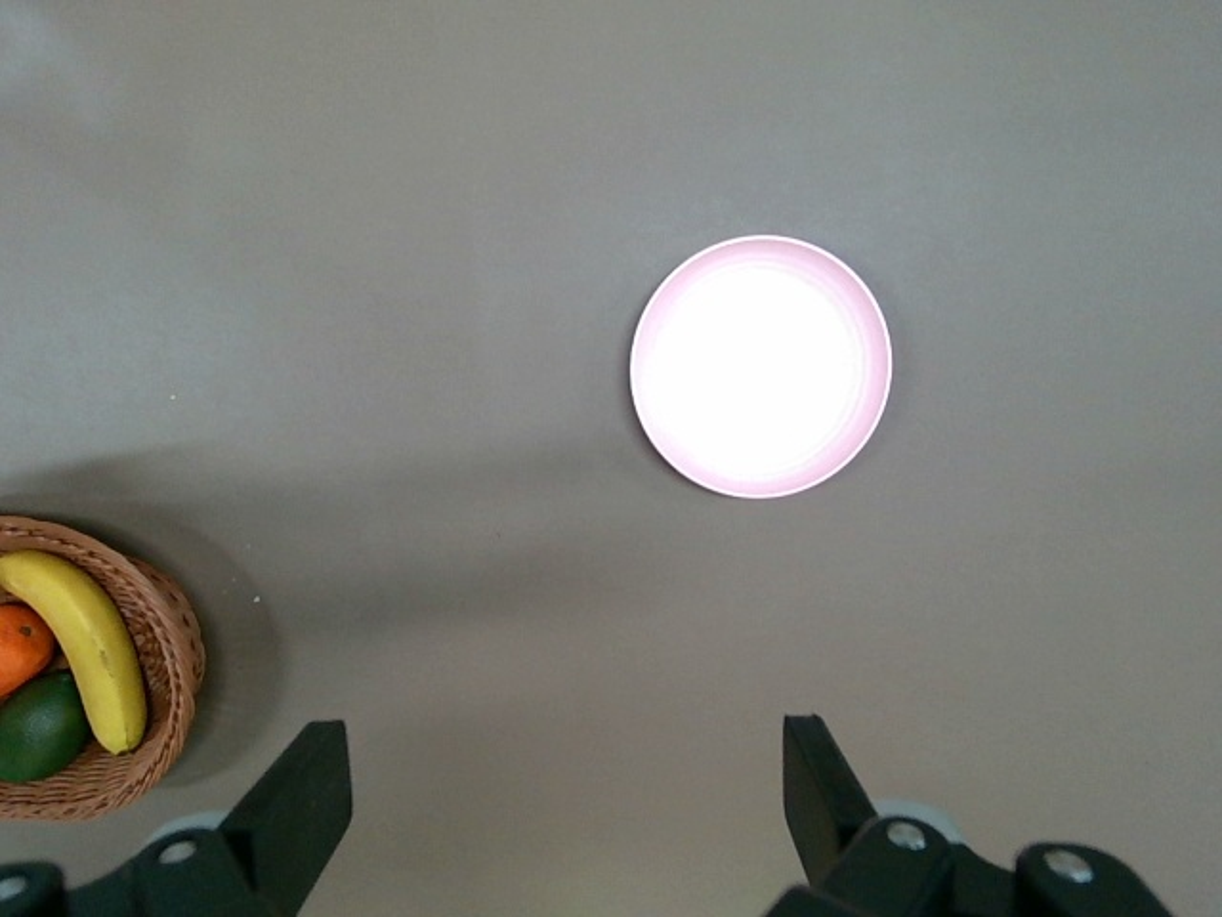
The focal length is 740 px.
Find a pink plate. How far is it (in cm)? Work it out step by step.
Pixel: (762, 367)
Opposite edges: (748, 238), (773, 497)
Span in pixels = sqrt((773 - 748)^2 + (497 - 238)^2) = 260 px
Real span: about 19.9 cm
Depth = focal length * real span / span in pixels = 740 * 19.9 / 260 = 56.6 cm
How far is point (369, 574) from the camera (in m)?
0.61
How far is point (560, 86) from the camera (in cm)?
55.6
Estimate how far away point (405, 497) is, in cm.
60.3
